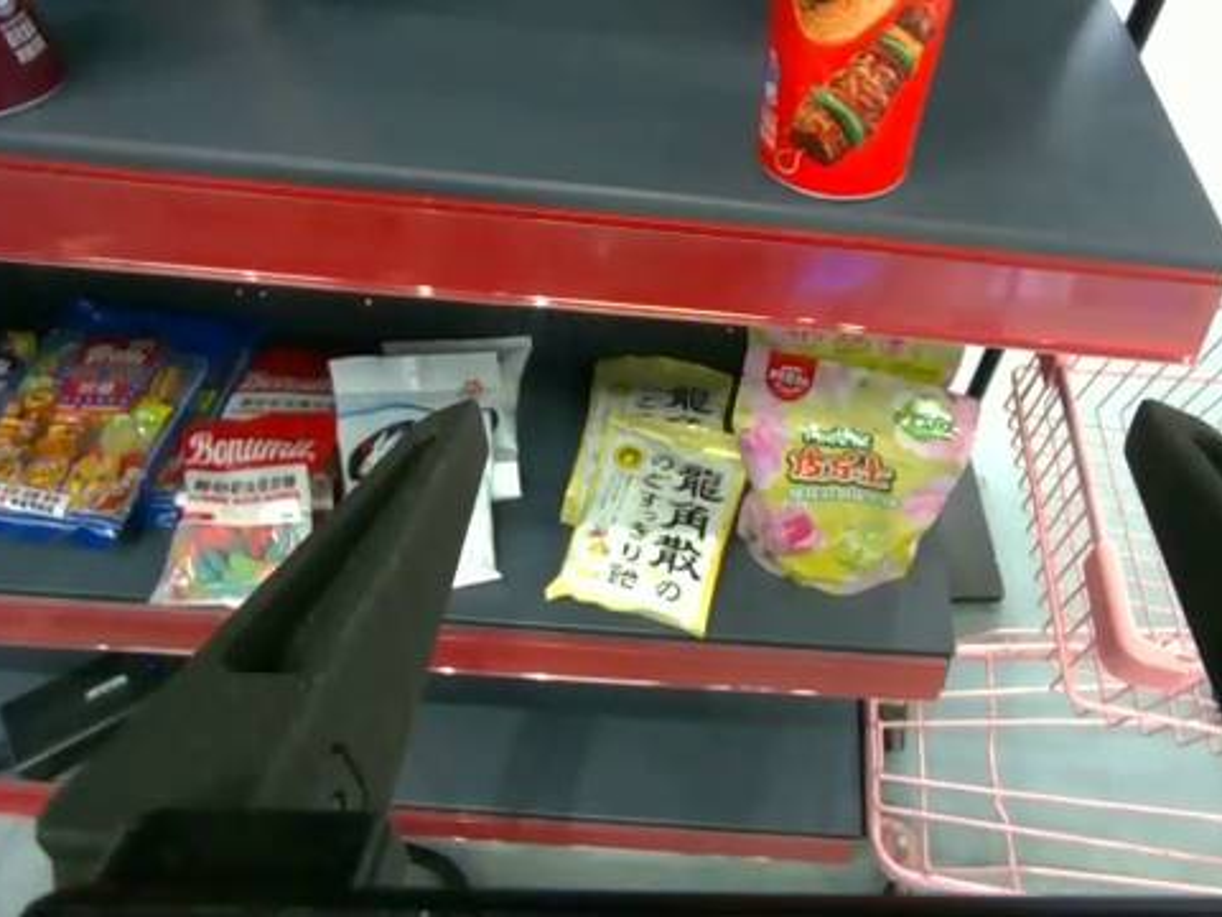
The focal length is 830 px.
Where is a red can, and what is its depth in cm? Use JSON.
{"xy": [851, 47], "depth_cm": 28.8}
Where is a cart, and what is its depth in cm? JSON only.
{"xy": [1009, 801], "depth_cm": 111.2}
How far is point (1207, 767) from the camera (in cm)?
117.1
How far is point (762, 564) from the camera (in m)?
0.704
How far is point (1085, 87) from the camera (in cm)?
41.2
